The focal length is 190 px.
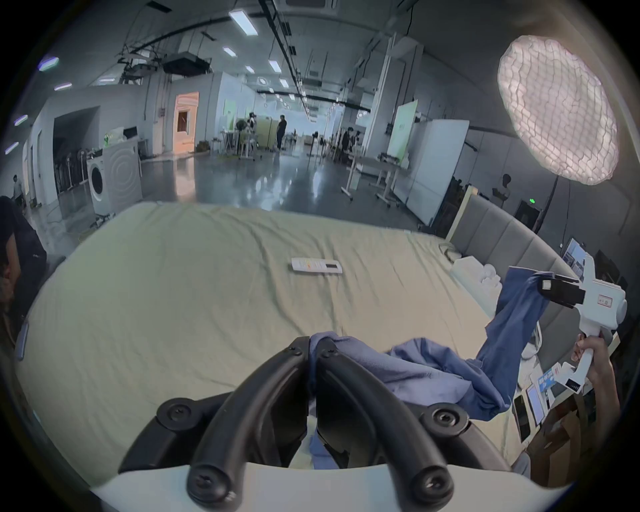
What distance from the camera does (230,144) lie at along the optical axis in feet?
16.50

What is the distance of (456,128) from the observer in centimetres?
186.6

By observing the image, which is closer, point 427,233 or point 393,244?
point 393,244

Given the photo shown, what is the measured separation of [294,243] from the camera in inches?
26.60

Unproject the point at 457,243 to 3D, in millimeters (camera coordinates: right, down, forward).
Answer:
(860, -86, 987)

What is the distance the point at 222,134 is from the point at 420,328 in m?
6.93

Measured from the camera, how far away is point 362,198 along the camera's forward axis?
3.29m

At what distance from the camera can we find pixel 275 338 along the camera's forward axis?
1.196ft

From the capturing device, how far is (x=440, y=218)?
248.8 cm

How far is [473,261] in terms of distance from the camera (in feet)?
2.44

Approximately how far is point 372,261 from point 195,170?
441.0 centimetres

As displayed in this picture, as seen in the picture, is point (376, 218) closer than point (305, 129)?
Yes

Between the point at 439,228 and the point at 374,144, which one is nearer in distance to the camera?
the point at 439,228

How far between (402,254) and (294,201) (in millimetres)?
2059

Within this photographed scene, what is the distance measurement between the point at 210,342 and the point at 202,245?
1.191 feet

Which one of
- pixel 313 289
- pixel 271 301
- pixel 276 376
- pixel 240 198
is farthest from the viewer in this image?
pixel 240 198

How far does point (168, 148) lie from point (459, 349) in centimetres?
821.1

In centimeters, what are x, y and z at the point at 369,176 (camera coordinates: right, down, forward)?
(150.8, -246.3, 532.4)

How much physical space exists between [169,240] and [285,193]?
2373 millimetres

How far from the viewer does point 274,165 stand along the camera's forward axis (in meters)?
4.33

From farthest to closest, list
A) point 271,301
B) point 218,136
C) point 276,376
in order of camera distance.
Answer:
point 218,136 > point 271,301 > point 276,376

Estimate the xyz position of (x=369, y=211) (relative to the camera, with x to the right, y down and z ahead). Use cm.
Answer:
(74.3, -68.2, 273.4)

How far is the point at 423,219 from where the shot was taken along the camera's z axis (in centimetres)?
280.9
